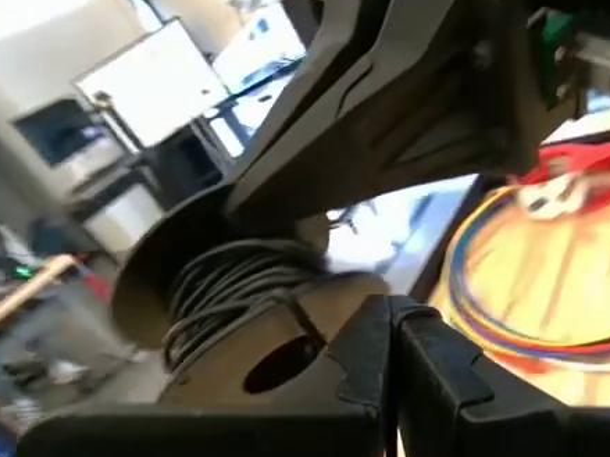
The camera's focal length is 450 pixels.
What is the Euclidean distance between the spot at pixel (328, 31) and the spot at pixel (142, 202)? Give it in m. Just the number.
4.061

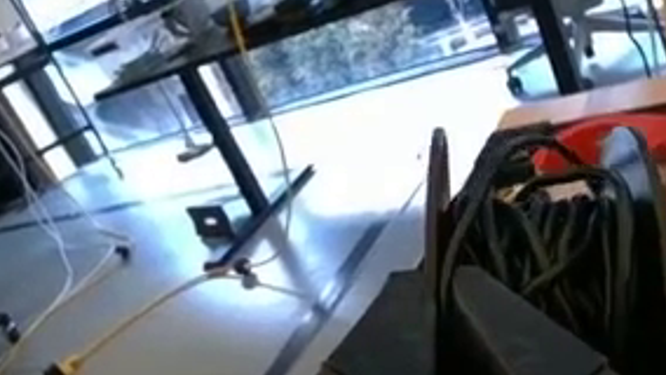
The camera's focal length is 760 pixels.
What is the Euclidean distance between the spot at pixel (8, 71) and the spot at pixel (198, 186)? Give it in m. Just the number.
1.287

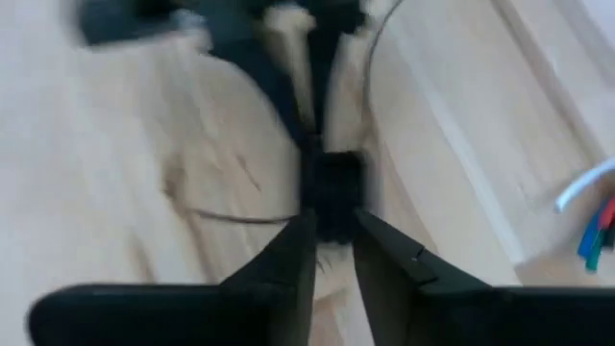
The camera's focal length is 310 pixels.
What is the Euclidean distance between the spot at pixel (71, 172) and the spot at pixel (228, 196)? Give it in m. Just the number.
0.100

